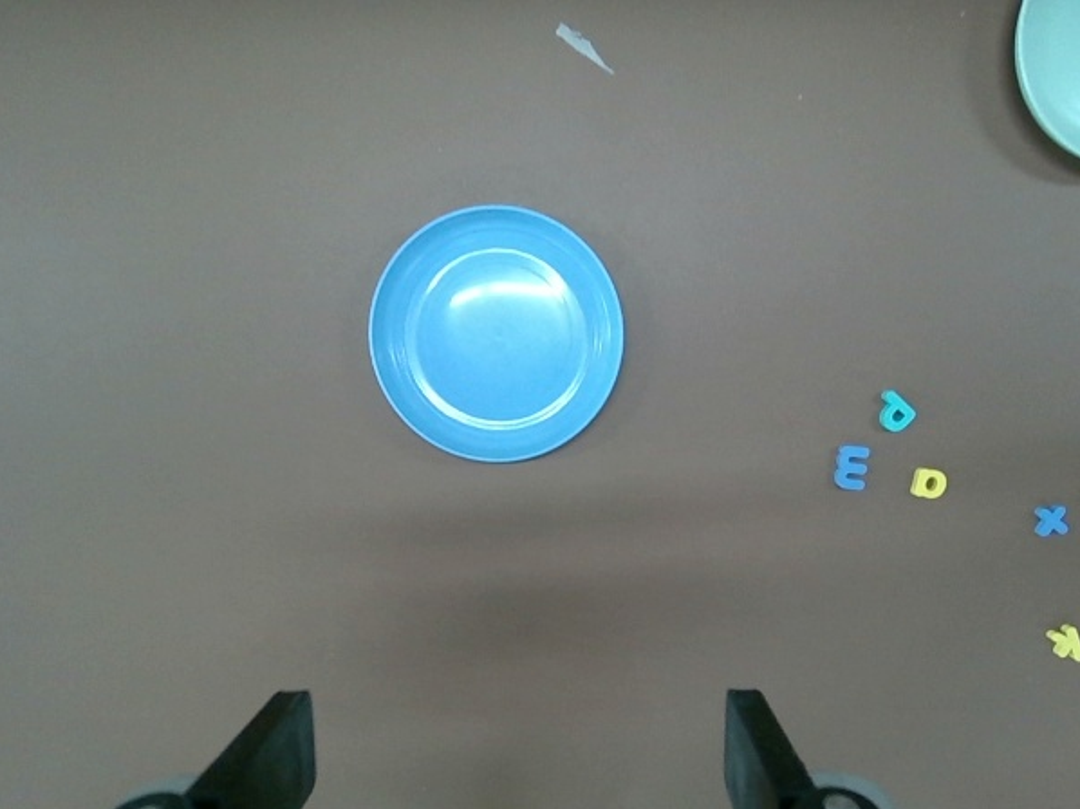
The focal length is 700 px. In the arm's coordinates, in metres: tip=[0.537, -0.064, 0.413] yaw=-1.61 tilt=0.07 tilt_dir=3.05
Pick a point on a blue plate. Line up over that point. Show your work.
Blue plate: pixel (497, 320)
Where the gripper would land: (554, 440)
Error right in the picture ≈ -0.044 m
Error up in the picture ≈ 0.095 m
Picture right, in the arm's axes = (cos(yaw), sin(yaw)) = (cos(-1.61), sin(-1.61)) = (-0.039, -0.999)
Picture up, in the arm's axes = (-sin(yaw), cos(yaw)) = (0.999, -0.039)
Move = error right × picture right + error up × picture up = -0.044 × (-0.039, -0.999) + 0.095 × (0.999, -0.039) = (0.097, 0.040) m
Goal = tip + move = (0.537, -0.064) + (0.097, 0.040) = (0.634, -0.024) m
Distance to move = √(0.097² + 0.040²) = 0.105 m
Lined up before the move (within 0.02 m)? 0.105 ≥ 0.02, so no
